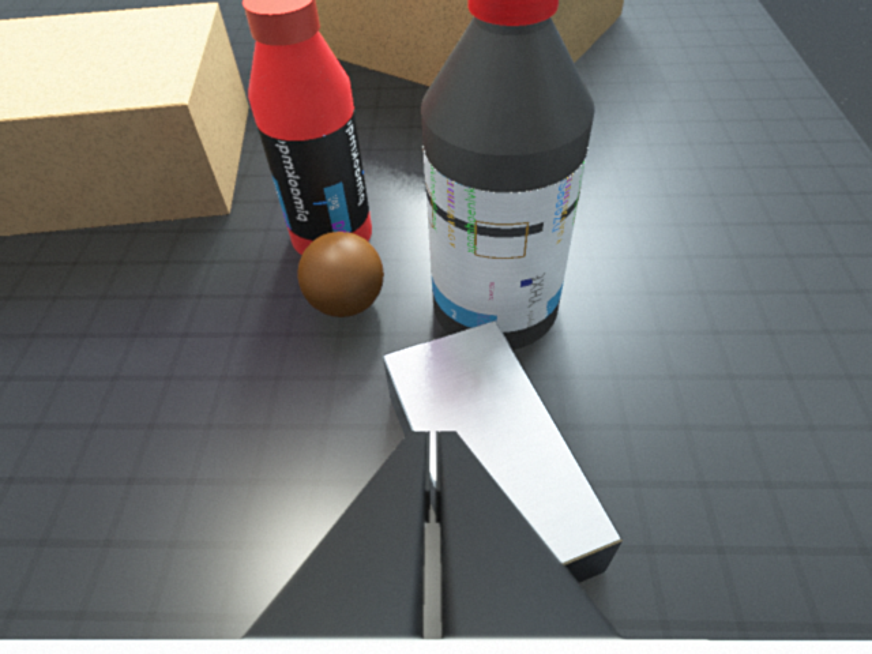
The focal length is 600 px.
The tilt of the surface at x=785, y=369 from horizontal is 0 degrees.
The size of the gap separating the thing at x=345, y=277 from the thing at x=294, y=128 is 1.3cm.
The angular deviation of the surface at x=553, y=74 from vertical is 32 degrees.
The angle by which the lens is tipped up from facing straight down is 40 degrees.
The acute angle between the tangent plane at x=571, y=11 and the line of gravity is 0 degrees.
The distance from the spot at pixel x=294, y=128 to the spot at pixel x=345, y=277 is 7.1cm.
